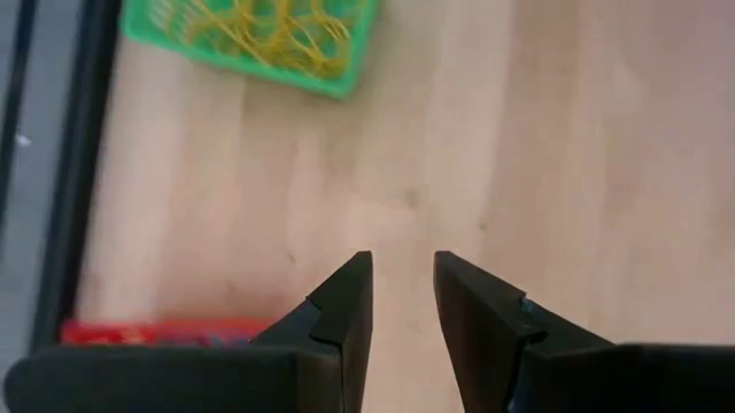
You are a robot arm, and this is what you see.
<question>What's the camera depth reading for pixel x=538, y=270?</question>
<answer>25.1 centimetres</answer>
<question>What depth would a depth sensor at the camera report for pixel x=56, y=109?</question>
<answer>28.8 centimetres</answer>
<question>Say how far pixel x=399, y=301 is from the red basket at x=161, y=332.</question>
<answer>15.3 centimetres</answer>
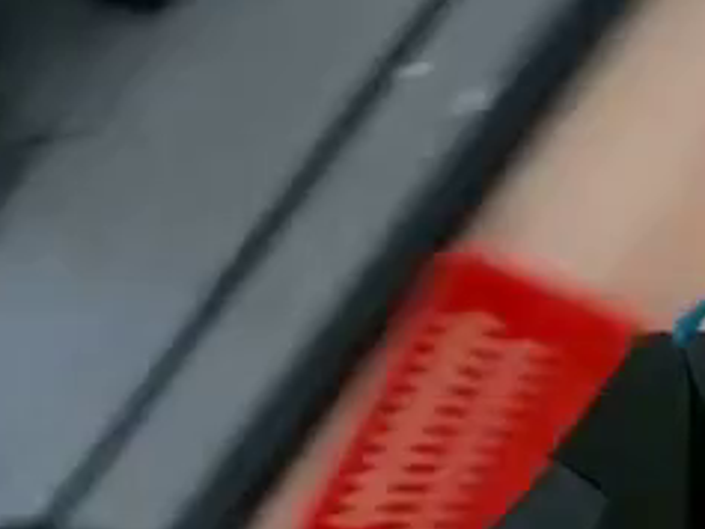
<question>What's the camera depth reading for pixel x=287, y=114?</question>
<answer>196.2 centimetres</answer>
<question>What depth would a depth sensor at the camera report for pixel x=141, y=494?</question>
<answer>177.4 centimetres</answer>
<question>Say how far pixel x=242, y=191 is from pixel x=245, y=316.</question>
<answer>28.2 centimetres</answer>
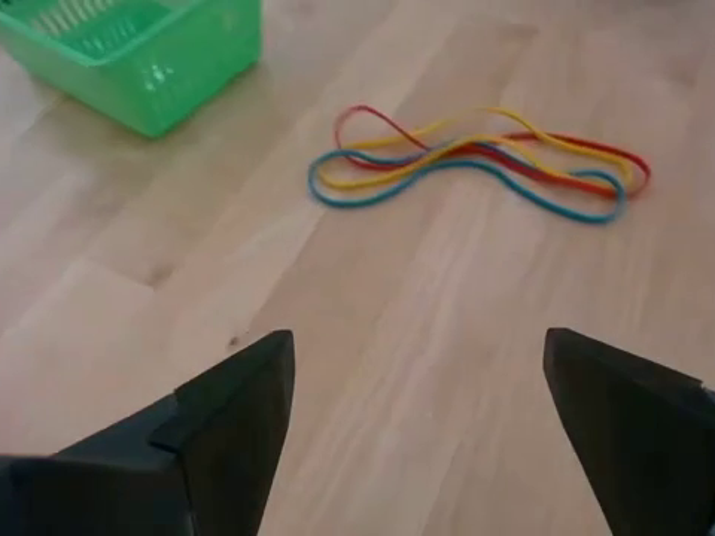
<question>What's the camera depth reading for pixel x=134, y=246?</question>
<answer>22.4 centimetres</answer>
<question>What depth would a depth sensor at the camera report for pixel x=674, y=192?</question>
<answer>21.8 centimetres</answer>
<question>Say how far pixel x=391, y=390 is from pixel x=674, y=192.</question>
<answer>16.2 centimetres</answer>
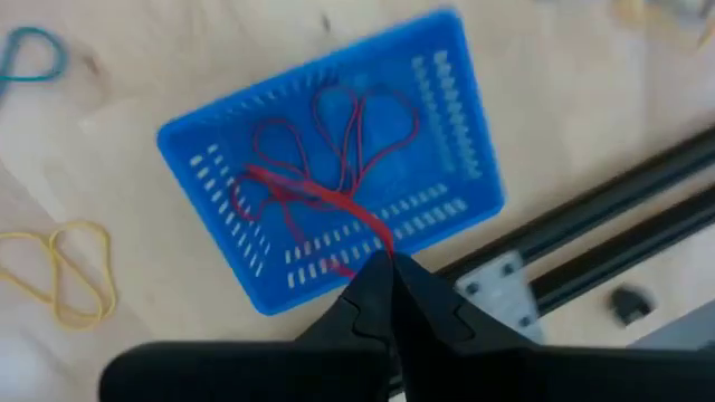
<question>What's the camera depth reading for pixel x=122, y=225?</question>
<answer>22.4 centimetres</answer>
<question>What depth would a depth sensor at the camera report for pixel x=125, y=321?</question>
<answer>24.4 centimetres</answer>
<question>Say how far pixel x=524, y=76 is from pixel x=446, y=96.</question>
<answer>8.4 centimetres</answer>
